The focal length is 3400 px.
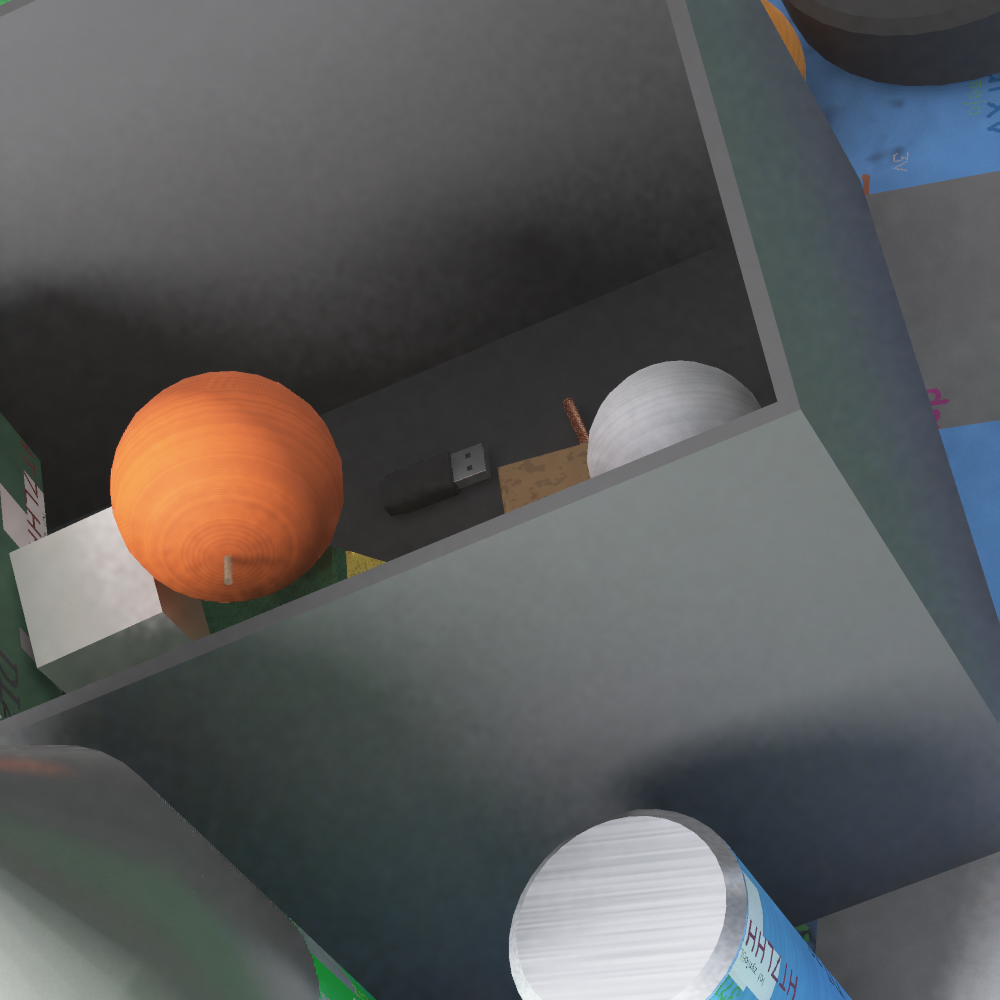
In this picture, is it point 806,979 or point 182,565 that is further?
point 182,565

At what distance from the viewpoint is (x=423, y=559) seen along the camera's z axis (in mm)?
830

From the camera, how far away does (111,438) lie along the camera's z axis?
1165mm

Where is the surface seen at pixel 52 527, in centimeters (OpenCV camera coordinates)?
(-15.7, 1.0, 119.7)

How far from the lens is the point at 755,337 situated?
1111 mm

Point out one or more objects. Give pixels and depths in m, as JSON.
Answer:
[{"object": "block", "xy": [97, 605], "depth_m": 1.024}]

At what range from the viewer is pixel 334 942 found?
956 mm

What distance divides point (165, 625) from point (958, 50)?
0.327 metres

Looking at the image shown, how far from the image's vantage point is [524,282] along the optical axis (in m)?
1.137

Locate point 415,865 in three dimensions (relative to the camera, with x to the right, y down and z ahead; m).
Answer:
(-0.023, 0.100, 0.932)

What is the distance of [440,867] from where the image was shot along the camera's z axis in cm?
93.5

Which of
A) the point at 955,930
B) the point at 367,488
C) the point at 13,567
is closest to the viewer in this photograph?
the point at 955,930

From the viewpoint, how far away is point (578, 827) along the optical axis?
3.053 feet

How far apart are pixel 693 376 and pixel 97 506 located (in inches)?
10.61

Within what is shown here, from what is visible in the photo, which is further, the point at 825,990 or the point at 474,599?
the point at 825,990

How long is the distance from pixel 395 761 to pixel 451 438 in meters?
0.266

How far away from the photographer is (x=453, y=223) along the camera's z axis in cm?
111.0

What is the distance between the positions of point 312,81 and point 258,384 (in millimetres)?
108
